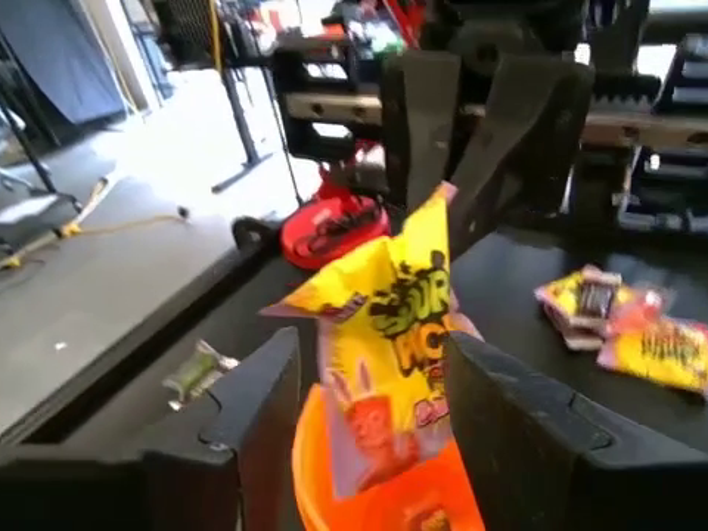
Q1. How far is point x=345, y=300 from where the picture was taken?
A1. ~4.8 inches

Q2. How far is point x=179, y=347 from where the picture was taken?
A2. ~21.1 inches

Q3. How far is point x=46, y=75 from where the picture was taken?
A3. ~161.3 inches

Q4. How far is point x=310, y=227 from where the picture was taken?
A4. ~25.3 inches

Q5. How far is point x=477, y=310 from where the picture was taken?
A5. ~20.0 inches

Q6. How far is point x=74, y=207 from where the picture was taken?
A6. ~124.8 inches

